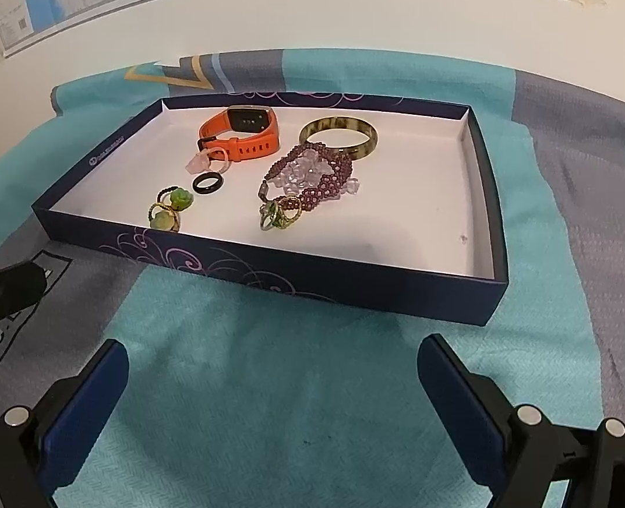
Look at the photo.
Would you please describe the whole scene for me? A shallow dark box with a white interior sits on teal and grey fabric, holding an orange-strapped watch or fitness band, a bangle, a beaded piece of jewellery and several rings. The two jaws of a gripper reach in from the lower left and lower right. A pale surface is visible behind the fabric.
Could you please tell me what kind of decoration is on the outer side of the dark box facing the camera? Pink and purple swirls
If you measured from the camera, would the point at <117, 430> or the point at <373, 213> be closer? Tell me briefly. The point at <117, 430> sits closer.
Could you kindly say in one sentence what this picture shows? The picture shows a gripper in front of an open, shallow box of jewellery and an orange-strapped wrist device, resting on teal and grey cloth.
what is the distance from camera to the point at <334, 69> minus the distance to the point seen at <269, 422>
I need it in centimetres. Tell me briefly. The gap is 21 centimeters.
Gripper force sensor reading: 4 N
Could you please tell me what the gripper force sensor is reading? The gripper force sensor is reading 4 N.
